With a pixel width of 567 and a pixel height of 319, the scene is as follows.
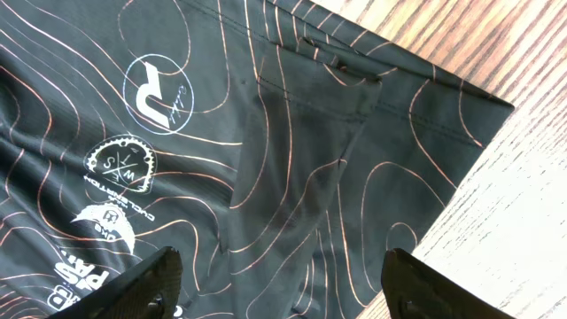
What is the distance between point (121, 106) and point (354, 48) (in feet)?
0.45

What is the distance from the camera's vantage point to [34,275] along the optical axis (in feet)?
0.78

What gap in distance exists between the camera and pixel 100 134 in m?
0.18

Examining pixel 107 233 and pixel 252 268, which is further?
pixel 107 233

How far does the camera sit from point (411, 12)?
12.6 cm

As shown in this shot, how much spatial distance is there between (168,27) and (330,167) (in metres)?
0.11

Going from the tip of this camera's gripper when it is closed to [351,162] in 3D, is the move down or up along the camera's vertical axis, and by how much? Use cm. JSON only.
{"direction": "up", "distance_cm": 3.3}

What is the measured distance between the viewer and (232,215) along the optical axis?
17.5 centimetres

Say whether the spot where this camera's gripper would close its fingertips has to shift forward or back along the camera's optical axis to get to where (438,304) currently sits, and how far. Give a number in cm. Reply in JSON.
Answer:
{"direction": "back", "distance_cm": 3.1}

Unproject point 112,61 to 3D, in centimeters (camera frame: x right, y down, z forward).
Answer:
(-9.6, -5.5, 16.3)

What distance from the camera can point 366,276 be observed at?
16.8 cm

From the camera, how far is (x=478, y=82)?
0.13 meters

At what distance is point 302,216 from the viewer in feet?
0.54

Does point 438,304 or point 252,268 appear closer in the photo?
point 438,304

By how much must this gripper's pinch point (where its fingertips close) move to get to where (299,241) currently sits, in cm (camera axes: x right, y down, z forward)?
(1.1, 1.4, 7.5)

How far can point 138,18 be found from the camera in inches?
5.98

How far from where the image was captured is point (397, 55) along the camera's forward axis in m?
0.13

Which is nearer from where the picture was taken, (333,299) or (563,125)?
(563,125)

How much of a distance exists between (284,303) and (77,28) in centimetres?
20.6

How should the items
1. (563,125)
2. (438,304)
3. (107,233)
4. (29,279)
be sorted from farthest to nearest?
(29,279), (107,233), (563,125), (438,304)

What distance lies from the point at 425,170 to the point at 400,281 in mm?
78

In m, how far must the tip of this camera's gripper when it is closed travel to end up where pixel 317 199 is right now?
0.07

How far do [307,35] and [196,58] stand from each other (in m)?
0.06

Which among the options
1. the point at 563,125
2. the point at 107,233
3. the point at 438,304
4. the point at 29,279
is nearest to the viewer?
the point at 438,304

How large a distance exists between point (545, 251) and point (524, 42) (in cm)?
10.2

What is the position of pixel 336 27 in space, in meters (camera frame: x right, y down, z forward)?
(0.026, -0.061, 0.134)

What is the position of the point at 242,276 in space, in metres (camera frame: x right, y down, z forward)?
(-0.025, 0.076, 0.185)
